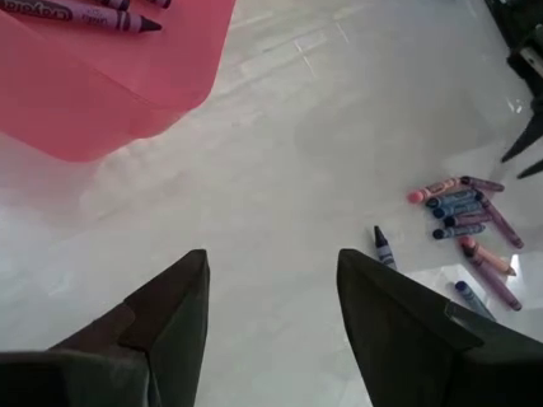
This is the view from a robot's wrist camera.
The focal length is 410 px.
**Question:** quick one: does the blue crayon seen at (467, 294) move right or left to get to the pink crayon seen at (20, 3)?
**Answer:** Left.

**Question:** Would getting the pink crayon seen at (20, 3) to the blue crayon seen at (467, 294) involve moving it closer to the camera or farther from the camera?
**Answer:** Farther.

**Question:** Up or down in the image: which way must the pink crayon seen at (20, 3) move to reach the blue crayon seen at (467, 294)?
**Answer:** Down.

